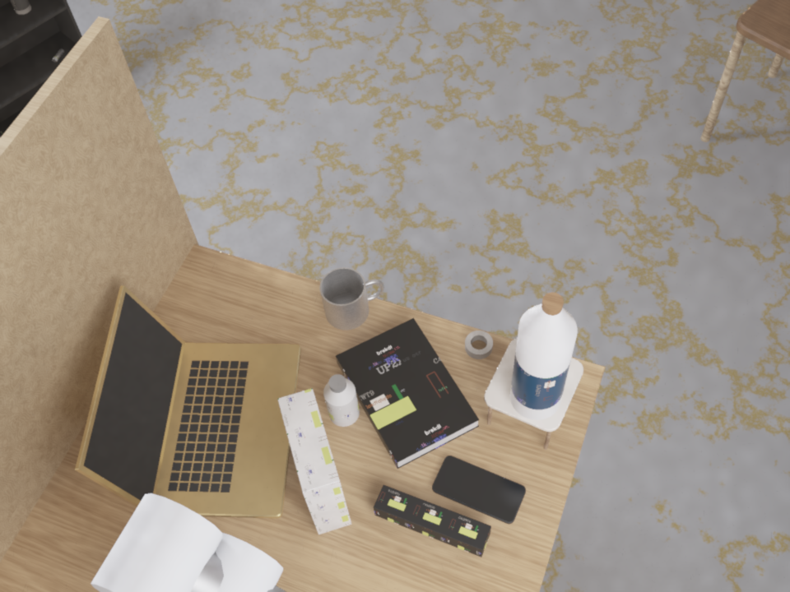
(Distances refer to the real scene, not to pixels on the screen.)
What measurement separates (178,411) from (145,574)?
0.700 m

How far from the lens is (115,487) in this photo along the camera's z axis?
1.494 metres

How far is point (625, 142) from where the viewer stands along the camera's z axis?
9.342 feet

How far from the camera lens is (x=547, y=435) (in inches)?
61.78

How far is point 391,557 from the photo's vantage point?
153.0 cm

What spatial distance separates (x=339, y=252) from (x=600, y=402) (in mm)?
868

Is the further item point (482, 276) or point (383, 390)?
point (482, 276)

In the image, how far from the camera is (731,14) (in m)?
3.139

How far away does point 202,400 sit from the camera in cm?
169.4

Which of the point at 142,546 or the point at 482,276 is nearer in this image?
the point at 142,546

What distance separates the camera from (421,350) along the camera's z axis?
1710mm

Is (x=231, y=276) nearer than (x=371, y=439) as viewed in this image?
No

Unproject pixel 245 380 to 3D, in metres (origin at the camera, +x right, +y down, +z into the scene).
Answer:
(-0.284, 0.160, 1.712)

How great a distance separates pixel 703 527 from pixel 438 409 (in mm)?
924

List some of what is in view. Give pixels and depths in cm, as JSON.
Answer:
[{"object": "box", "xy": [314, 461], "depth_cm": 141.0}]

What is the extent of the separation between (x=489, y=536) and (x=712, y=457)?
3.197ft

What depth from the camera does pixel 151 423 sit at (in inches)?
63.61

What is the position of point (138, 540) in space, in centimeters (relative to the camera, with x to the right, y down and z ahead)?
(-29.1, 27.8, 102.2)
